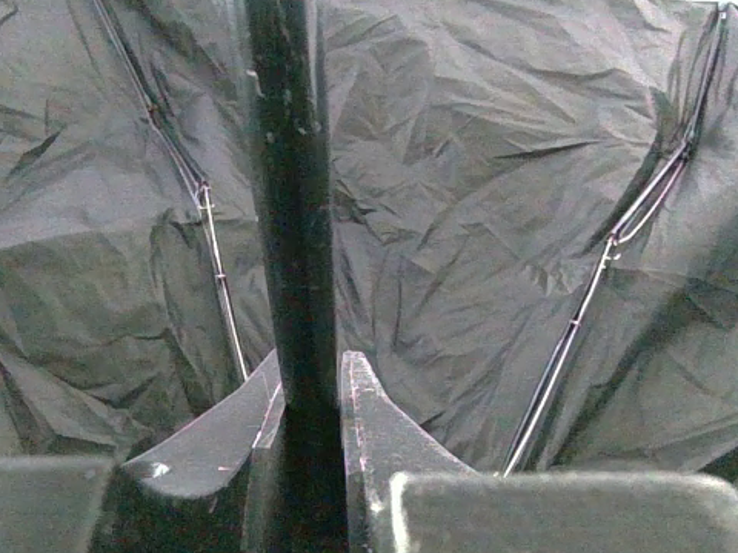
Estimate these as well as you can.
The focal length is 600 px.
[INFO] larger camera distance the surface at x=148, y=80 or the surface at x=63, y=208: surface at x=148, y=80
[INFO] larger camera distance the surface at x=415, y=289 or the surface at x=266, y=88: surface at x=415, y=289
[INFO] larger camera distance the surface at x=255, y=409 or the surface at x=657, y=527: surface at x=255, y=409
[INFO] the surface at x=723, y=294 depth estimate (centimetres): 39.5
